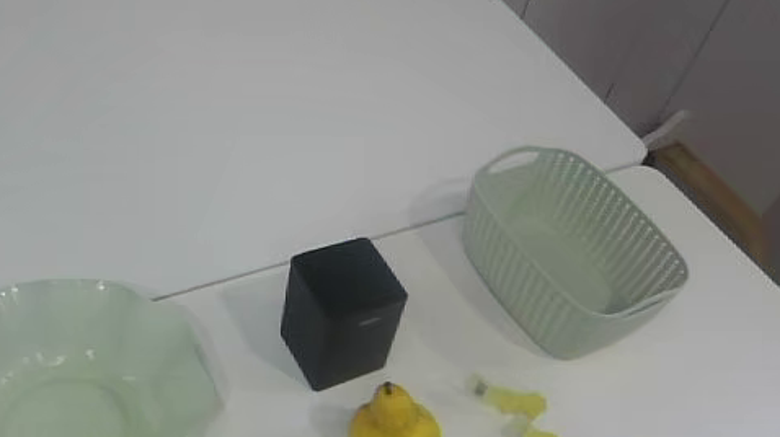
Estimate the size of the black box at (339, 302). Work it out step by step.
Real span ≈ 12.1 cm
Endpoints: (320, 248), (365, 373)
Span in pixels = √((365 - 320)² + (373 - 248)²) = 133 px
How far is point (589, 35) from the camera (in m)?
1.82
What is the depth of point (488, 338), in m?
0.78
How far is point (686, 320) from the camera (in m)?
0.85
